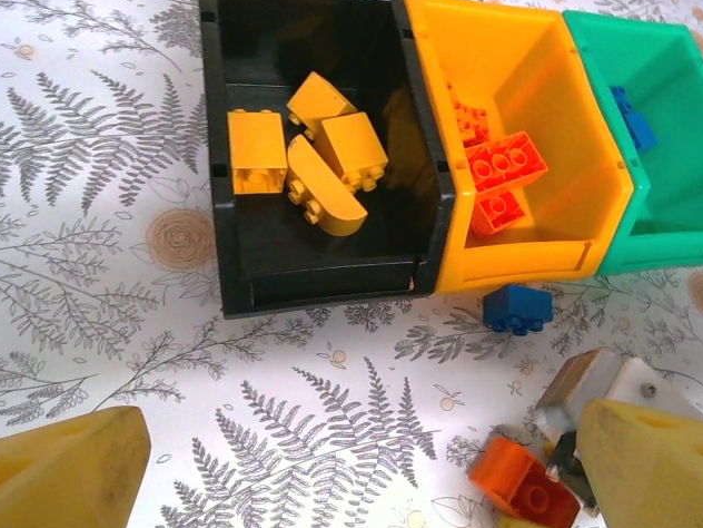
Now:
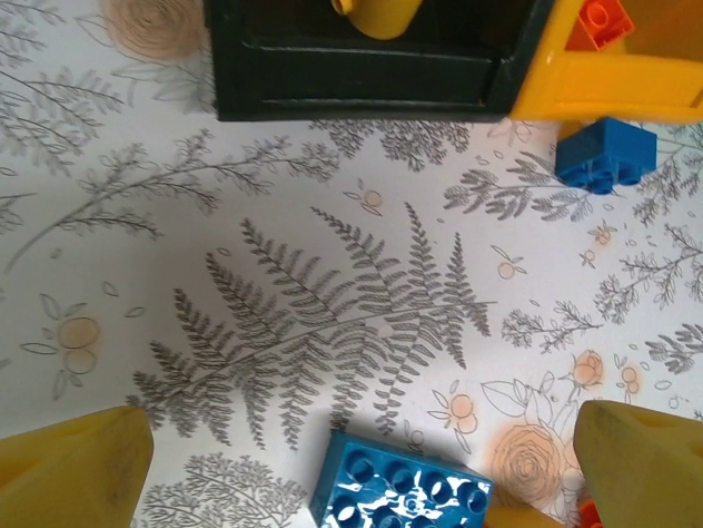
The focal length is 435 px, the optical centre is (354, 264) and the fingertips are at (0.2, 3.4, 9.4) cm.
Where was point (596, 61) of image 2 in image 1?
[491, 251]
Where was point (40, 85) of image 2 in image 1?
[104, 296]
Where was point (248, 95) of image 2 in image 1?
[244, 304]
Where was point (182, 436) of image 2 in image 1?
out of view
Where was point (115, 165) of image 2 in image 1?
[152, 348]
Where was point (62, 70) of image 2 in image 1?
[119, 284]
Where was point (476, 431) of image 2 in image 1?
out of view
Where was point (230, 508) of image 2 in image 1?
out of view
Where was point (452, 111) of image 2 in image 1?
[389, 295]
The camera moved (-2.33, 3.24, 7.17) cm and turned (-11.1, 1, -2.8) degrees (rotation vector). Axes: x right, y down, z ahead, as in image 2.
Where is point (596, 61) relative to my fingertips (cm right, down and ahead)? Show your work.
Same point in image 1: (491, 251)
Lens distortion: small
Corrected for the turn = (491, 251) rotated by (11.1, -1, 2.8) degrees = (488, 172)
Parallax in y = 172 − 61 = 111 px
Pixels from centre = 172 − 264 = -92 px
Depth = (focal length × move down − pixels from centre × move ahead) / parallax = (435 × 3.24 − (-92) × 7.17) / 111 = (1409.4 − (-659.64)) / 111 = 2069.04 / 111 = 18.6 cm
Right of the camera ≈ 10.5 cm
Down from the camera ≈ -8.8 cm
From the fingertips = (right, down, depth) − fingertips = (10.5, -8.8, 18.6) − (0.2, 3.4, 9.4) = (10.3, -12.2, 9.2) cm
Between the fingers? no
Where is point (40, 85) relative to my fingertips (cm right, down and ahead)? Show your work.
Same point in image 1: (104, 296)
Lens distortion: small
Corrected for the turn = (104, 296) rotated by (11.1, -1, 2.8) degrees = (93, 199)
Parallax in y = 199 − 85 = 114 px
Pixels from centre = 199 − 264 = -65 px
Depth = (focal length × move down − pixels from centre × move ahead) / parallax = (435 × 3.24 − (-65) × 7.17) / 114 = (1409.4 − (-466.05)) / 114 = 1875.45 / 114 = 16.5 cm
Right of the camera ≈ -12.1 cm
Down from the camera ≈ -6.9 cm
From the fingertips = (right, down, depth) − fingertips = (-12.1, -6.9, 16.5) − (0.2, 3.4, 9.4) = (-12.3, -10.3, 7.1) cm
Between the fingers? no
